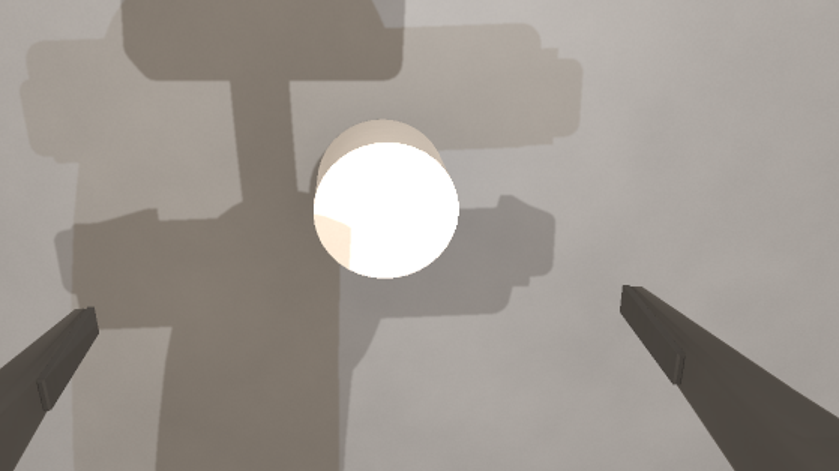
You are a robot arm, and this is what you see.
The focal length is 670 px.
Q: How long is a straight line from the fingertips to the cap located at (x=384, y=200)?
[1] 0.03 m [2] 0.02 m [3] 0.06 m
A: 3
Q: Robot, how far forward along the tool axis is point (x=694, y=33) from your fingertips?
[1] 0.17 m [2] 0.09 m [3] 0.06 m [4] 0.12 m
A: 2
Q: Distance and direction, both horizontal and vertical, from the gripper's aim to point (x=694, y=33)?
[1] right: 0.10 m and down: 0.04 m [2] left: 0.10 m and up: 0.04 m [3] left: 0.10 m and down: 0.04 m [4] right: 0.10 m and up: 0.04 m
A: 4
Q: Give the distance from the end effector fingertips to point (x=105, y=375).
[1] 0.14 m [2] 0.07 m
A: 1
